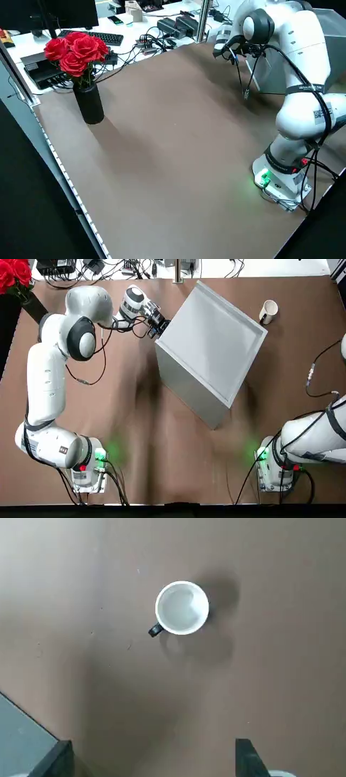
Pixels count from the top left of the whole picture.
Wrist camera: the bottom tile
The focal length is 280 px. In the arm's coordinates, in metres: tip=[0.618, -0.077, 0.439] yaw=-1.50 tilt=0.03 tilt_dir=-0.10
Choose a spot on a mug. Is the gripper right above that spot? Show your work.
Mug: pixel (183, 607)
Spot straight below the gripper: (167, 654)
Error right in the picture ≈ 0.034 m
Error up in the picture ≈ 0.098 m
Picture right, in the arm's axes = (cos(yaw), sin(yaw)) = (cos(-1.50), sin(-1.50)) = (0.071, -0.997)
Picture up, in the arm's axes = (-sin(yaw), cos(yaw)) = (0.997, 0.071)
Move = error right * picture right + error up * picture up = 0.034 * (0.071, -0.997) + 0.098 * (0.997, 0.071) = (0.100, -0.027) m
Goal = tip + move = (0.618, -0.077) + (0.100, -0.027) = (0.718, -0.104) m
Length of the move = sqrt(0.100^2 + (-0.027)^2) = 0.104 m
Lined up (within 0.02 m)? 0.104 >= 0.02, so no
